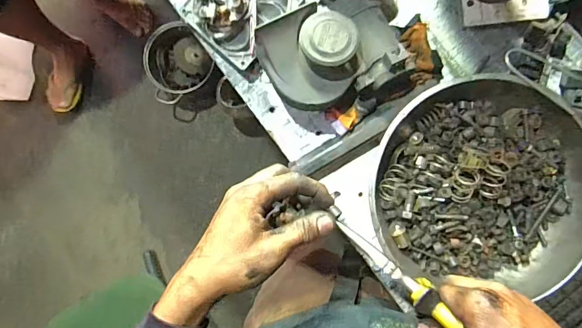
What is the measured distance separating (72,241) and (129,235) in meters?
0.259

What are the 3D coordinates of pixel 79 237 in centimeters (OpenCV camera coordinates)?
(-80.4, 27.8, 153.5)

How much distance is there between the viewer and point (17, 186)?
1.593 m

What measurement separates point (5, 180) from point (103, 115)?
0.527m

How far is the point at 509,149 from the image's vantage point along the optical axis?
424 mm

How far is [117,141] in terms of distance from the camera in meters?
1.459

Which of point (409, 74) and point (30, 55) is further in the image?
point (30, 55)

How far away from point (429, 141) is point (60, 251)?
1556 mm

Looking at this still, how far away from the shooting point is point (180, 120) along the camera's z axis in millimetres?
1432

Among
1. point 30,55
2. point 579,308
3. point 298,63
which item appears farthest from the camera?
point 30,55

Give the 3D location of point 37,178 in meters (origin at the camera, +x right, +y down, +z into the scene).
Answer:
(-0.998, 0.055, 1.583)

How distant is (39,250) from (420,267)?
1.599m

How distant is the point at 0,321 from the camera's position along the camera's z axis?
1.566 meters

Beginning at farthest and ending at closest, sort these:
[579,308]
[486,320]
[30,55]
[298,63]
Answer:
[30,55] > [579,308] > [298,63] > [486,320]

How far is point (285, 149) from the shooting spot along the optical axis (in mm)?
494

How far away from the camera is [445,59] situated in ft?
1.573

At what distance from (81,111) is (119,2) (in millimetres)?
422

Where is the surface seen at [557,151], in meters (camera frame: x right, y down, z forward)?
(0.300, -0.014, 0.431)

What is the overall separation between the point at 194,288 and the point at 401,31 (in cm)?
37.3

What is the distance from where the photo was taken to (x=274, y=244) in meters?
0.335

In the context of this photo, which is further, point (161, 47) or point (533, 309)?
point (161, 47)

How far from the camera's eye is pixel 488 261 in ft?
1.496

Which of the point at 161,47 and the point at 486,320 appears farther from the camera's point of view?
the point at 161,47
